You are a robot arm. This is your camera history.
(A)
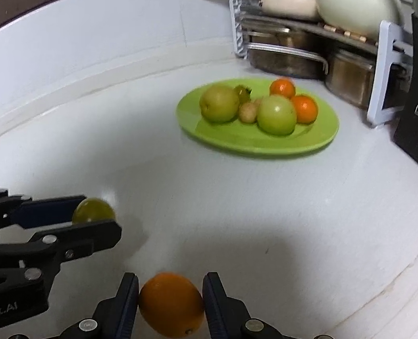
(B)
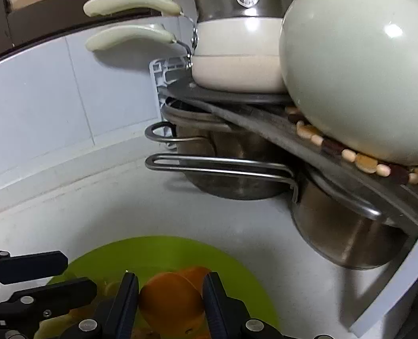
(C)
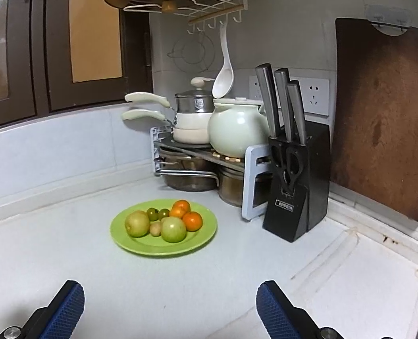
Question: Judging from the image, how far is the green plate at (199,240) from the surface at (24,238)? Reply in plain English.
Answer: Looks like 401 mm.

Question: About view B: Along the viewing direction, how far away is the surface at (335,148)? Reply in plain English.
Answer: That's 147 mm.

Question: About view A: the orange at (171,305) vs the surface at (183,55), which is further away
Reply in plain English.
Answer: The surface at (183,55) is further.

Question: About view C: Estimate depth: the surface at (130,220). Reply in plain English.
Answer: 445 mm.

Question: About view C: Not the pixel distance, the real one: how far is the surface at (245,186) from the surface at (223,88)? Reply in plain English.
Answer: Roughly 276 mm.

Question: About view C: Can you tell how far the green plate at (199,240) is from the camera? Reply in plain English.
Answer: 431 mm from the camera.

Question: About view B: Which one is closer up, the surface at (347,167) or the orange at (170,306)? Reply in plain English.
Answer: The orange at (170,306), it seems.

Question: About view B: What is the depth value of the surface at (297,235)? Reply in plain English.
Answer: About 256 mm from the camera.

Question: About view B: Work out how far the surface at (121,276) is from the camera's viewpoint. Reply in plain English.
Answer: The surface at (121,276) sits about 204 mm away.

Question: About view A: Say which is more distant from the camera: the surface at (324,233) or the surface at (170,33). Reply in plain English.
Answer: The surface at (170,33), it's more distant.

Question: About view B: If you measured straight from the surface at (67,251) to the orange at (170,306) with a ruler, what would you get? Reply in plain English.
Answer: Approximately 208 mm.

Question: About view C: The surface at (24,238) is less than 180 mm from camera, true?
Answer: no

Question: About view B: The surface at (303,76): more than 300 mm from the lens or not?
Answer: no

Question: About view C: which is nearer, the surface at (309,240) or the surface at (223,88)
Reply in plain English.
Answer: That's the surface at (309,240).

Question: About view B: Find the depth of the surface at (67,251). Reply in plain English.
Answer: 241 mm.

